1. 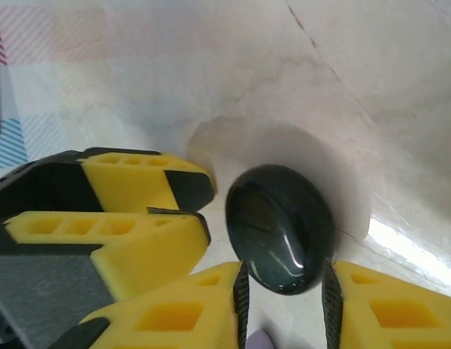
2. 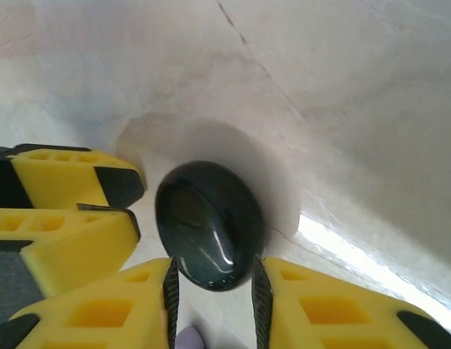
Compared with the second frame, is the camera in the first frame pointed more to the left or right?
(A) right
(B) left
(B)
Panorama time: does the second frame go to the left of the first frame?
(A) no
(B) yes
(A)
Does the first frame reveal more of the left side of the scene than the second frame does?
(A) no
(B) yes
(B)
